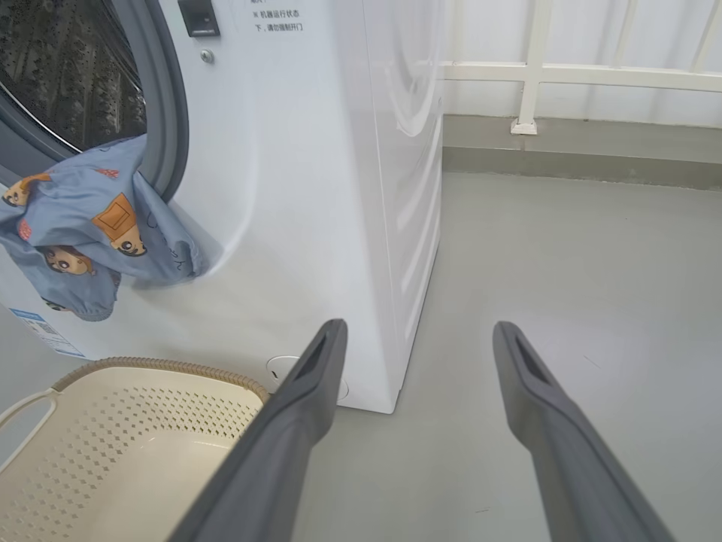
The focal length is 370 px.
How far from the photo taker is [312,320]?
14.71 inches

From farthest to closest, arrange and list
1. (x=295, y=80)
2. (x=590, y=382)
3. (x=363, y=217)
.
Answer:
(x=590, y=382)
(x=363, y=217)
(x=295, y=80)

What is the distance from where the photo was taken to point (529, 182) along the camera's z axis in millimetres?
882

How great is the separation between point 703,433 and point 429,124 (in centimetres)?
51.3

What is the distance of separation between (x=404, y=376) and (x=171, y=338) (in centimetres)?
30.0

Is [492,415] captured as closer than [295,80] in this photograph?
No

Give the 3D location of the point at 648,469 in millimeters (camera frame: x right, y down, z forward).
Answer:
(327, 228, 374)

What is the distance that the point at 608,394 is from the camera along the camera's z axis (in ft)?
1.479

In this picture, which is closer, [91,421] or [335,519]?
[335,519]

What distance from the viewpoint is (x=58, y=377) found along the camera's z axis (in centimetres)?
63.8

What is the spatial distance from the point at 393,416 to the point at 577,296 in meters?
0.369

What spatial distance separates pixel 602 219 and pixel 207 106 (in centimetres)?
77.1

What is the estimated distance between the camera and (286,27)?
20.2 cm

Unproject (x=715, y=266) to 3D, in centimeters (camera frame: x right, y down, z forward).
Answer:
(64.1, -0.8, 58.0)

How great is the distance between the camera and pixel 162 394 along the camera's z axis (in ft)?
1.563

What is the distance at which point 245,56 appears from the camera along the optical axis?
22.0cm

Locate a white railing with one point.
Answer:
(642, 75)

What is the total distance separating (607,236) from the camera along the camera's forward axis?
0.686 metres
